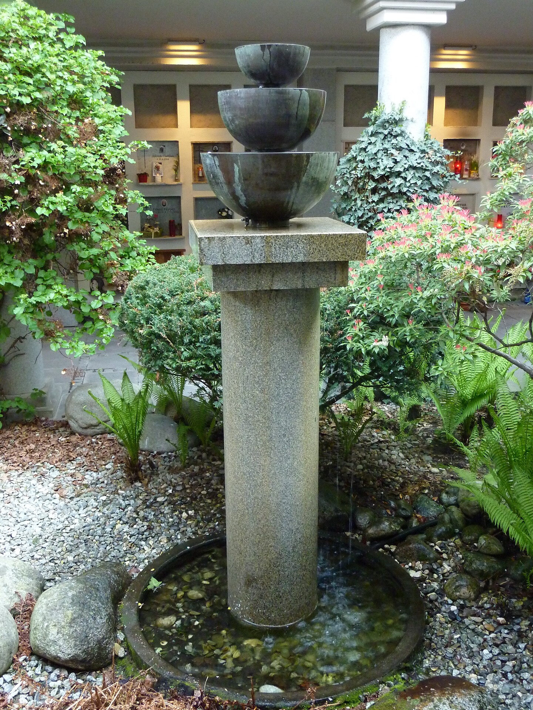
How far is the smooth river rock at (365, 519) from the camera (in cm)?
293.2
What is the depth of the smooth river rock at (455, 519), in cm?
292.9
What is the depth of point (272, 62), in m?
2.00
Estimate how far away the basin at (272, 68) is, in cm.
206.2
